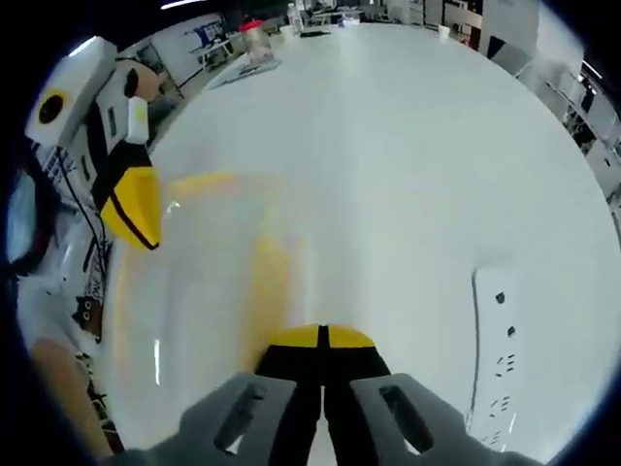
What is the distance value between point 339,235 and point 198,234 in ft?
0.520

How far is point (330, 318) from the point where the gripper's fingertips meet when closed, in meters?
0.021

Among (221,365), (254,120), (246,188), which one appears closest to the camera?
(221,365)

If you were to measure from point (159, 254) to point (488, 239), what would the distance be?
375 millimetres

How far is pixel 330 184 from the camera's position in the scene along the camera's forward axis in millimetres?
198

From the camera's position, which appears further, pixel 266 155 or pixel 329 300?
pixel 266 155

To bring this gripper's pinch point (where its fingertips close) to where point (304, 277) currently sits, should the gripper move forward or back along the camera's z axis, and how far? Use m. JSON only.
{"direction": "forward", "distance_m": 0.037}

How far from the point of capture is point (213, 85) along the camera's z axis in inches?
18.01

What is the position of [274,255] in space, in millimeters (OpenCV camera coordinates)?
(-41, 17, 177)

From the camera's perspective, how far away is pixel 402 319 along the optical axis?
0.449 ft

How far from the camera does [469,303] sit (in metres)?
0.129

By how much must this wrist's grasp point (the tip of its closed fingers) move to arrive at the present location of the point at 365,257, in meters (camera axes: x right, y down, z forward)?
(0.024, -0.038, 0.035)

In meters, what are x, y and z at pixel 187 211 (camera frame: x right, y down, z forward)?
(-0.173, -0.033, 0.224)

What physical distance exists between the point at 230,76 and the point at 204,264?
0.627 meters

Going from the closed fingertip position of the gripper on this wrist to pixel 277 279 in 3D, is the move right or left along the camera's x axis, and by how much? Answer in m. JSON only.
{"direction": "left", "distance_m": 0.048}

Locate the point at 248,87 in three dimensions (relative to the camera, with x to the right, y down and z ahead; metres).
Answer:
(-0.170, -0.350, 0.366)

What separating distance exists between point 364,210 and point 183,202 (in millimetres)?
235

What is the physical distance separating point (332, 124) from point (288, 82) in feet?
0.709

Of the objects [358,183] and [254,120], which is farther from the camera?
[254,120]

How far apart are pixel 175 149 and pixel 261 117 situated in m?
0.208

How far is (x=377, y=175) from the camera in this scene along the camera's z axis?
0.194 m

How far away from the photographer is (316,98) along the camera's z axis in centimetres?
27.9

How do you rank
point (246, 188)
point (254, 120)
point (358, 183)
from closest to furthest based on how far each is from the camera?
point (358, 183) < point (246, 188) < point (254, 120)

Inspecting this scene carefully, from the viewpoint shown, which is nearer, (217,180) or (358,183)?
(358,183)

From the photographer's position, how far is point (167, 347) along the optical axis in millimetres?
154

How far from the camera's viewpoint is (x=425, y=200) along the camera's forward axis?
0.569 ft

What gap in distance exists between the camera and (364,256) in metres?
0.163
